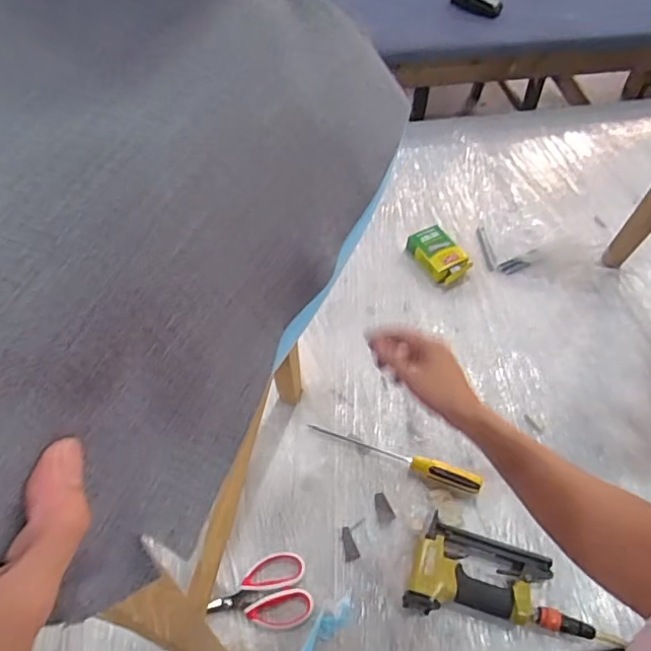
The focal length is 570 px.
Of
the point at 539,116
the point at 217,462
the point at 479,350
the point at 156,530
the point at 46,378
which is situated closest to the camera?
the point at 46,378

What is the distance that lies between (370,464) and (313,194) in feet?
2.136

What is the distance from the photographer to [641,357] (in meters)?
1.057

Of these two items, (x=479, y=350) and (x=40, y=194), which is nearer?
(x=40, y=194)

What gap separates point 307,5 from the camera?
38.7cm

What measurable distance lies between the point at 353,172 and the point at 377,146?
1.37 inches

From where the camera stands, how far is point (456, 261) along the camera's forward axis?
114.0 cm

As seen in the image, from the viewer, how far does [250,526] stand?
839mm

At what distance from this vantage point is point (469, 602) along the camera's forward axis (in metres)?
0.780

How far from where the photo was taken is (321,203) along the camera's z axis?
0.336m

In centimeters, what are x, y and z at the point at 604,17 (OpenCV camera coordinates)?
(72.6, -79.8, 155.2)

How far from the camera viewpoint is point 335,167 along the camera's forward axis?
35.0 cm

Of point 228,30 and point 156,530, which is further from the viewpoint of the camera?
point 228,30

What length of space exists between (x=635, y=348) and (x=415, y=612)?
0.645 meters

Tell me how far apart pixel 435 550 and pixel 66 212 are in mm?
720

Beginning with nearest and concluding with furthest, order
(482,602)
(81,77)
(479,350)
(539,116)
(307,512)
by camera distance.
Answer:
1. (81,77)
2. (482,602)
3. (307,512)
4. (479,350)
5. (539,116)

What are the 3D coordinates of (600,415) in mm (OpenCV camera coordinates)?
(462, 152, 961)

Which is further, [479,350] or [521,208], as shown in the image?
[521,208]

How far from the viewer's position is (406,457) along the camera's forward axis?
35.83 inches

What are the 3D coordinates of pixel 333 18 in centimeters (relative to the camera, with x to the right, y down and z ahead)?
(0.5, -20.6, 39.7)

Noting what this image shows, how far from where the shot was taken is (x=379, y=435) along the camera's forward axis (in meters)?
0.938

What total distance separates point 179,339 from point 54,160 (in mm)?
100

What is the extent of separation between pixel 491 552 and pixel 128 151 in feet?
2.510
